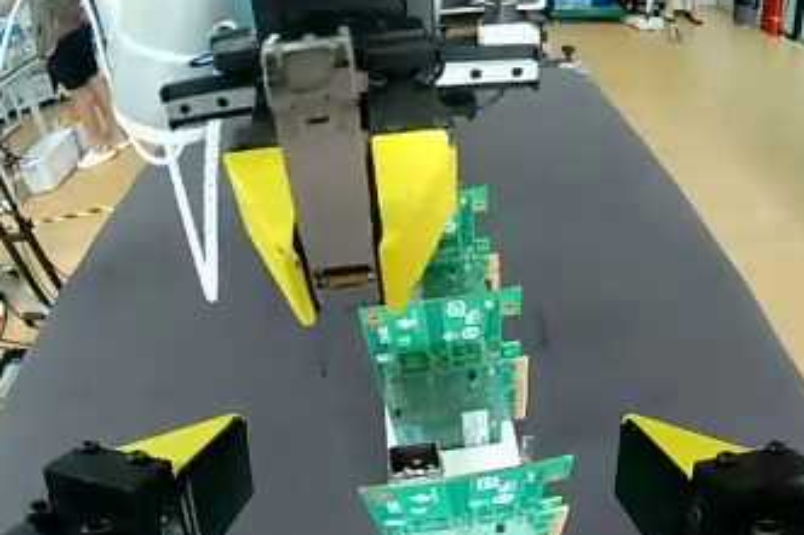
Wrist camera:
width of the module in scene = 14 mm
